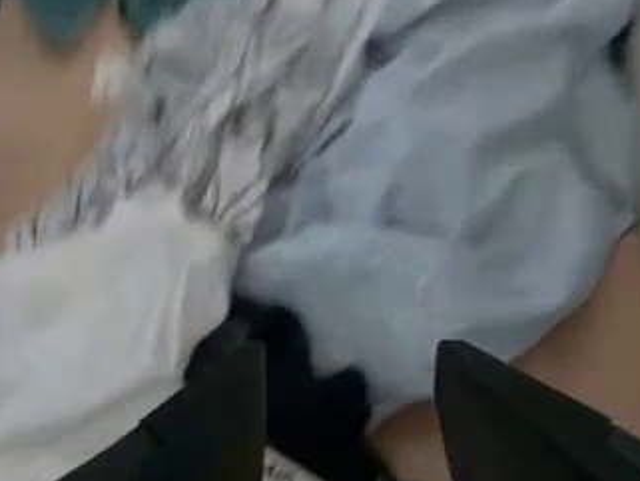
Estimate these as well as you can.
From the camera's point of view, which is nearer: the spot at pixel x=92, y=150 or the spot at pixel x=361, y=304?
The spot at pixel x=361, y=304
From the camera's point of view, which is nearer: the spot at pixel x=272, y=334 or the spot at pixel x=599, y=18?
The spot at pixel x=272, y=334
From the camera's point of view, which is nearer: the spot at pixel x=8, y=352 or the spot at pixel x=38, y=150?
The spot at pixel x=8, y=352
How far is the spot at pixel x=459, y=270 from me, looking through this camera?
273 mm
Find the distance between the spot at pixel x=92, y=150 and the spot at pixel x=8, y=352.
177 mm
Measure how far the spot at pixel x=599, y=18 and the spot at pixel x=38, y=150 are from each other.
351 mm
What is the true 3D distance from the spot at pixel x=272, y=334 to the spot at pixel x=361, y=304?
41 mm
